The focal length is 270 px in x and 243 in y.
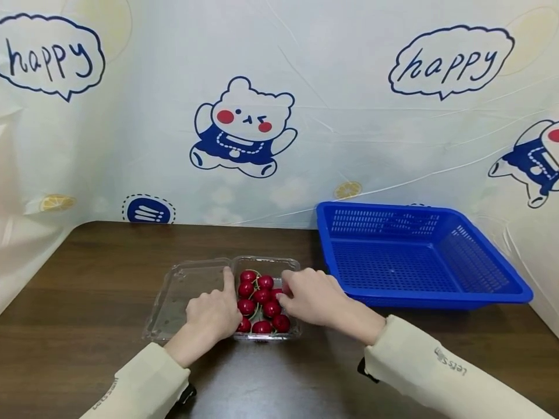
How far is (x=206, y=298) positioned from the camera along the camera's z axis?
42.0 cm

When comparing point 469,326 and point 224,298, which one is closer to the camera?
point 224,298

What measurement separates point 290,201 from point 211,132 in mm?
245

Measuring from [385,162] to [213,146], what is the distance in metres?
0.348

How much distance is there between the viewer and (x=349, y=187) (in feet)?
2.013

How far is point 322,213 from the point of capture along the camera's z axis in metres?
0.594

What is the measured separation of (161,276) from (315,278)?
1.097 feet

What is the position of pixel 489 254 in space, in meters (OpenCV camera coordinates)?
(0.413, 0.099, 0.549)

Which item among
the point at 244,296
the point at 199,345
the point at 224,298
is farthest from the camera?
the point at 244,296

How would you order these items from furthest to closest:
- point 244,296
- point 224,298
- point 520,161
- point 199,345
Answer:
point 520,161 > point 244,296 > point 224,298 > point 199,345

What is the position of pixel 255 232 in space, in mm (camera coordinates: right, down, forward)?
(-62, 66, 715)

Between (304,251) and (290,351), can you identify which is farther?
(304,251)

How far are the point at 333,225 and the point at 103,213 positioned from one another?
0.555 meters

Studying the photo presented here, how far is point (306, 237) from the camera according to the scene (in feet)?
2.352

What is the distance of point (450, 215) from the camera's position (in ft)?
2.119

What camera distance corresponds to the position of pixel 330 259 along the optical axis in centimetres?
48.8

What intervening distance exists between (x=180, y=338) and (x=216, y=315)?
55 mm

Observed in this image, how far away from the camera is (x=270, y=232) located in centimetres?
72.4

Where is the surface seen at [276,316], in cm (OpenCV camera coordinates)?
(-0.6, 20.6, 47.6)

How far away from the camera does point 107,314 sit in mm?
467

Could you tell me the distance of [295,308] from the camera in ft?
1.177

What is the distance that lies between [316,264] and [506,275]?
1.152 ft

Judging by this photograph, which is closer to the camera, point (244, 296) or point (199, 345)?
point (199, 345)
